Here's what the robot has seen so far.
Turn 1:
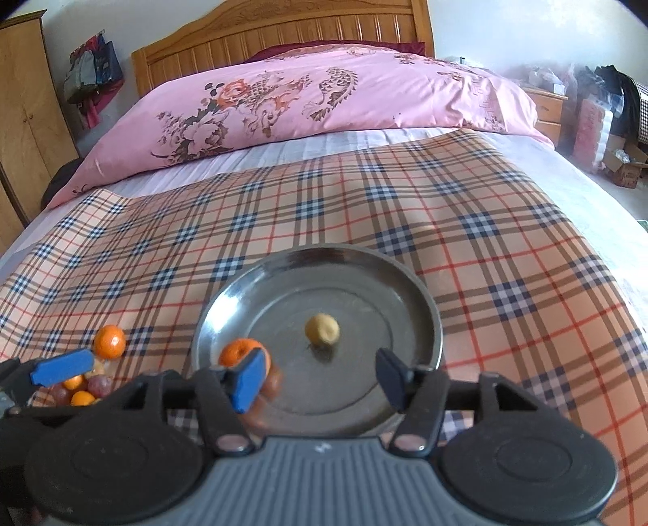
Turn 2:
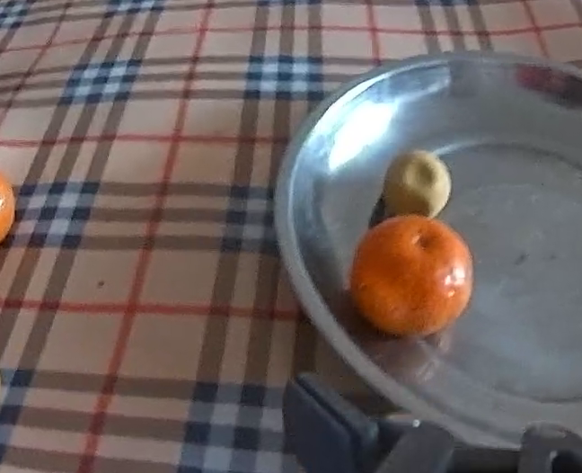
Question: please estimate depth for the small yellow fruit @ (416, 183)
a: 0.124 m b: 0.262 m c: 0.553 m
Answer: b: 0.262 m

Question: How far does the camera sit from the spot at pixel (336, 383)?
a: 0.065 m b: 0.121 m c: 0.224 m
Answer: c: 0.224 m

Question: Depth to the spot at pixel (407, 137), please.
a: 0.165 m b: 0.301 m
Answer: b: 0.301 m

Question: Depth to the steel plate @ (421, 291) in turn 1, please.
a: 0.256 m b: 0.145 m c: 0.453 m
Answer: a: 0.256 m

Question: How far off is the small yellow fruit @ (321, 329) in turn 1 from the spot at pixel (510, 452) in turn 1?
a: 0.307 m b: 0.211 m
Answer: b: 0.211 m

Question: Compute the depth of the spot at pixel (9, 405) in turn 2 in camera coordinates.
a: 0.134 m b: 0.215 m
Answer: b: 0.215 m

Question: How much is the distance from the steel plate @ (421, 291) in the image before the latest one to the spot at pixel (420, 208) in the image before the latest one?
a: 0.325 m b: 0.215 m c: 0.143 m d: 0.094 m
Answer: c: 0.143 m

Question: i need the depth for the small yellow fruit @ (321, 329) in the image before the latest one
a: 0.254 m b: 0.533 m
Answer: a: 0.254 m

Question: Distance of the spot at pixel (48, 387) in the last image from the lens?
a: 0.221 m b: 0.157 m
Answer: a: 0.221 m

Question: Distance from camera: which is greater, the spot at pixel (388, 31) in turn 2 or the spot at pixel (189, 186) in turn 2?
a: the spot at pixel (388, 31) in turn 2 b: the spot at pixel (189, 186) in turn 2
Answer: a: the spot at pixel (388, 31) in turn 2

